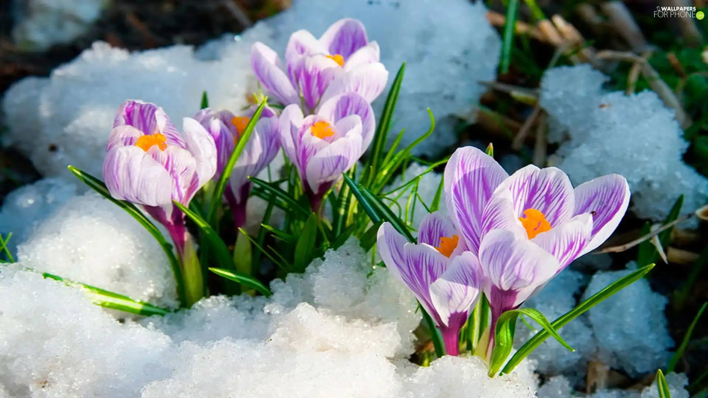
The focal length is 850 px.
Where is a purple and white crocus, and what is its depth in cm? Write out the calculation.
Location: (160, 172)
Edges: (133, 100), (201, 294)
Size in pixels = sqrt((201 - 133)^2 + (294 - 100)^2) = 206 px
Real size: about 8.3 cm
Distance from the camera = focal length * real size / size in pixels = 850 * 8.3 / 206 = 34.2 cm
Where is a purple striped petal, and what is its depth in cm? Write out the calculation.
Location: (471, 190)
Edges: (468, 247), (474, 148)
Size in pixels = sqrt((474 - 468)^2 + (247 - 148)^2) = 99 px
Real size: about 3.7 cm
Distance from the camera = focal length * real size / size in pixels = 850 * 3.7 / 99 = 31.8 cm
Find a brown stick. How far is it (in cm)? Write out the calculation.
Location: (642, 238)
Edges: (593, 253), (692, 215)
Size in pixels = sqrt((692 - 593)^2 + (253 - 215)^2) = 106 px
Real size: about 5.0 cm
Distance from the camera = focal length * real size / size in pixels = 850 * 5.0 / 106 = 40.1 cm
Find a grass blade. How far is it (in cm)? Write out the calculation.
Location: (575, 315)
Edges: (503, 369), (653, 264)
Size in pixels = sqrt((653 - 503)^2 + (369 - 264)^2) = 183 px
Real size: about 7.1 cm
Distance from the camera = focal length * real size / size in pixels = 850 * 7.1 / 183 = 33.0 cm
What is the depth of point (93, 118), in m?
0.514
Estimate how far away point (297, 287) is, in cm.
38.7
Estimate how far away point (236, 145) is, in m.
0.374
